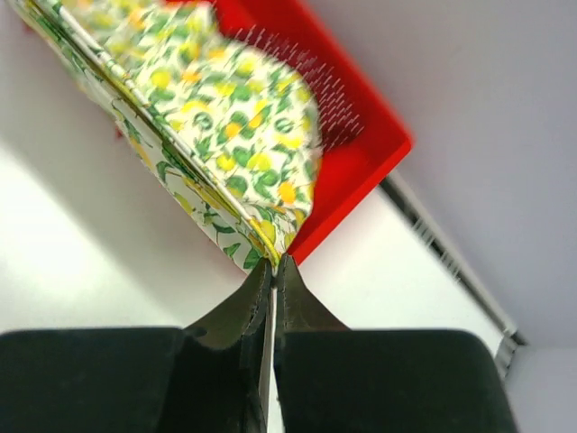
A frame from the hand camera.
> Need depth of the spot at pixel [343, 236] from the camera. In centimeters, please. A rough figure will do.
Roughly 47 cm.
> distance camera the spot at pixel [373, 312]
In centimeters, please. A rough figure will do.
Roughly 45 cm.
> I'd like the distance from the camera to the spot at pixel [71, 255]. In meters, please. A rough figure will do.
Roughly 0.32 m.
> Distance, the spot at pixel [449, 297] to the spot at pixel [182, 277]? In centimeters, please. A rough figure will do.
Roughly 38 cm.
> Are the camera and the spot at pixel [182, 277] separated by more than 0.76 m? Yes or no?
No.
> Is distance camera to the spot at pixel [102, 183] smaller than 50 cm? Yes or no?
Yes.
